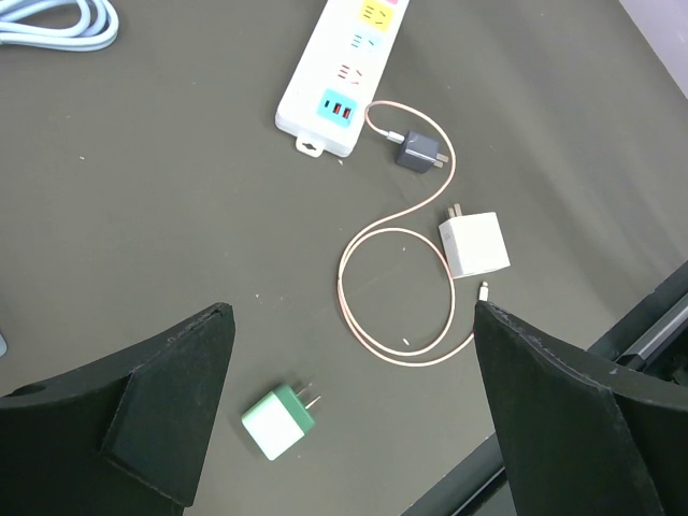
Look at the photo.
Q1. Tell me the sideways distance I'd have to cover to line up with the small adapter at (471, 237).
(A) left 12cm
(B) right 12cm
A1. B

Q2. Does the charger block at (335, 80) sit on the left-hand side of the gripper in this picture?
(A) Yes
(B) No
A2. A

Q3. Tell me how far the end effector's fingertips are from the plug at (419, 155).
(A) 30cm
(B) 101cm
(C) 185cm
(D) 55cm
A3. A

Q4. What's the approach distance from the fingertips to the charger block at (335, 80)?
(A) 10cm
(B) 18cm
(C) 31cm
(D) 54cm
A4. C

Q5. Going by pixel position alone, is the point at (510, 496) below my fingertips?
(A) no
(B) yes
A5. B

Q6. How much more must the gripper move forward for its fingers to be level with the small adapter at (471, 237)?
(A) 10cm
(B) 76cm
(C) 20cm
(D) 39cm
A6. C

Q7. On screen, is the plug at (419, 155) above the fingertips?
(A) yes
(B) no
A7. A

